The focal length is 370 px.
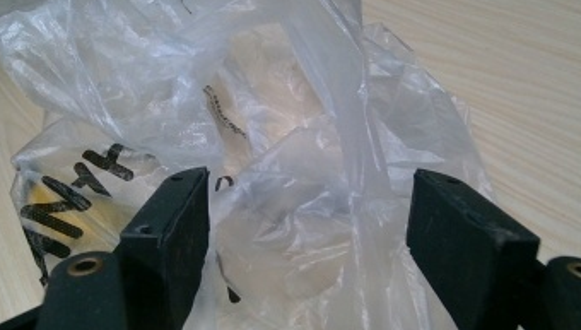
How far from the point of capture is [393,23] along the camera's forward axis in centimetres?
34.1

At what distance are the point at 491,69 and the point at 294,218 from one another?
211 mm

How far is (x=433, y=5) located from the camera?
35.6 cm

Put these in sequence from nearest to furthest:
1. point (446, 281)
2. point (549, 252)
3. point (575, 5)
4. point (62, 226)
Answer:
1. point (446, 281)
2. point (62, 226)
3. point (549, 252)
4. point (575, 5)

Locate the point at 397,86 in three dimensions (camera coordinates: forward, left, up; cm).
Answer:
(22.1, -6.3, 4.6)

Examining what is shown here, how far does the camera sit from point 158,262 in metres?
0.067

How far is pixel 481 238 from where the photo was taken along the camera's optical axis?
72mm

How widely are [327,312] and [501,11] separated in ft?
1.044

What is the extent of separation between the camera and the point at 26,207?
0.157m

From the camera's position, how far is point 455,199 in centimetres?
8.3

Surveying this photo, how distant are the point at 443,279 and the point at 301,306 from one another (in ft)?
0.354

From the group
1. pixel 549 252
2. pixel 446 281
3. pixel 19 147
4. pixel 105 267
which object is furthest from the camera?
pixel 19 147

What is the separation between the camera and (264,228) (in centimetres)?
18.8

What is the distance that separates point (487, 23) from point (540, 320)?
334mm

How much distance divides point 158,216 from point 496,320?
69 millimetres

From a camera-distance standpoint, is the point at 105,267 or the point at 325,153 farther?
the point at 325,153

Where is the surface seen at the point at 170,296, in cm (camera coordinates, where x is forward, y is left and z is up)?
(6.9, 2.3, -2.5)

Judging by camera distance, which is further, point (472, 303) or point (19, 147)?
point (19, 147)

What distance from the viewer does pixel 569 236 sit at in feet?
0.669

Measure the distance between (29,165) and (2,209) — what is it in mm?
95

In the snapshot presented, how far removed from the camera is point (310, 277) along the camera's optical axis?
0.185 metres

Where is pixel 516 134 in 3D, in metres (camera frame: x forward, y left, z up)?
(0.251, -0.149, 0.020)

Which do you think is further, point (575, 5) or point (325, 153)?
point (575, 5)
